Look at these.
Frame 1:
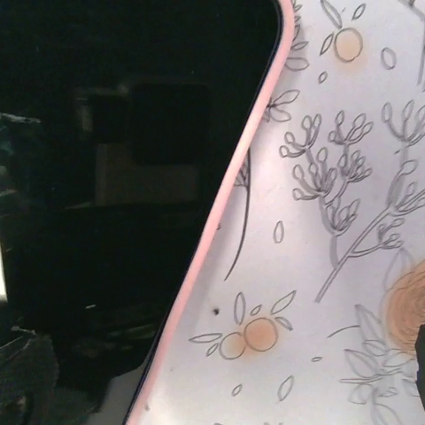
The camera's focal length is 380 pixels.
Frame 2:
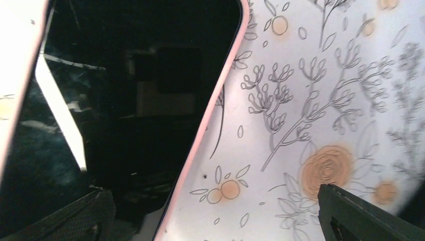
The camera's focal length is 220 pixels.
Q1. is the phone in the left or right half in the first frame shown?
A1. Left.

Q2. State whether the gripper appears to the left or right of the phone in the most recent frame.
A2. Right.

